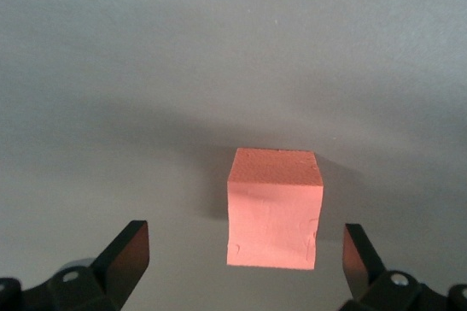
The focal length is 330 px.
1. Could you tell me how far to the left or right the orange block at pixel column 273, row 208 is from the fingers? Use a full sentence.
To be in line with the orange block at pixel column 273, row 208, the fingertips should slide 1.4 cm to the right.
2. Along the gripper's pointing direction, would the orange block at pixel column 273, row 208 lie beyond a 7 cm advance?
No.
